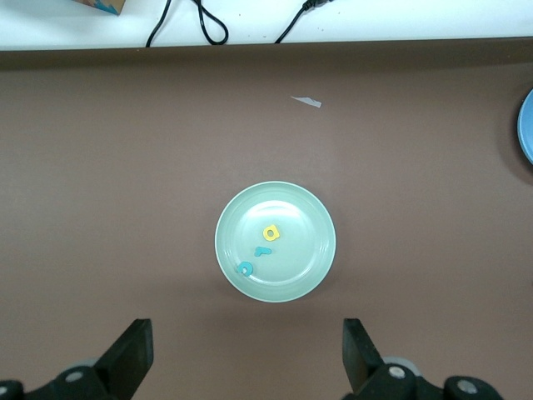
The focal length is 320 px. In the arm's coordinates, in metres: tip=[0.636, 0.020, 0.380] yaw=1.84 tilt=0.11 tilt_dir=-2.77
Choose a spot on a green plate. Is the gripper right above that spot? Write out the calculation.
Green plate: at (304, 267)
Going straight down, the gripper lands at: (266, 246)
Gap right in the image ≈ 0.062 m
Gap up in the image ≈ -0.037 m
Image right, in the arm's axes = (cos(yaw), sin(yaw)) = (cos(1.84), sin(1.84)) = (-0.266, 0.964)
Image up, in the arm's axes = (-sin(yaw), cos(yaw)) = (-0.964, -0.266)
Move = gap right × image right + gap up × image up = 0.062 × (-0.266, 0.964) + (-0.037) × (-0.964, -0.266) = (0.019, 0.070) m
Goal = tip + move = (0.636, 0.020) + (0.019, 0.070) = (0.655, 0.090) m
Length of the move = √(0.019² + 0.070²) = 0.073 m
Lined up (within 0.02 m)? 0.073 ≥ 0.02, so no
